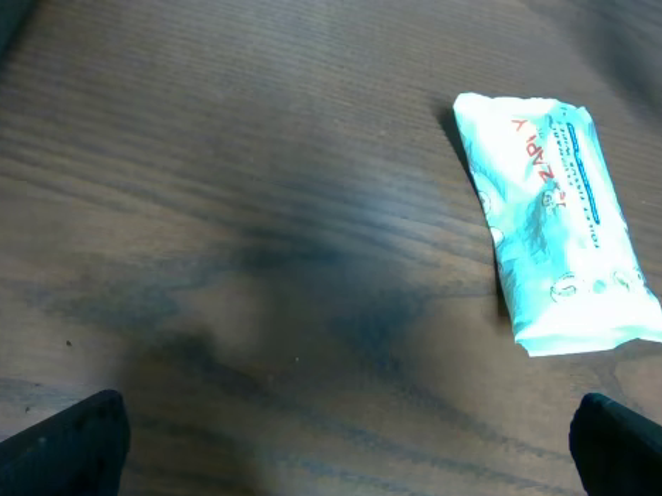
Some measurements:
(1) need width of the blue biscuit packet
(Unit: centimeters) A rough figure will do. Don't use digits.
Solution: five centimetres
(2) What would a ruler say the blue biscuit packet is, lengthwise (centimeters)? A rough figure will do. Don't use digits.
Solution: eleven centimetres
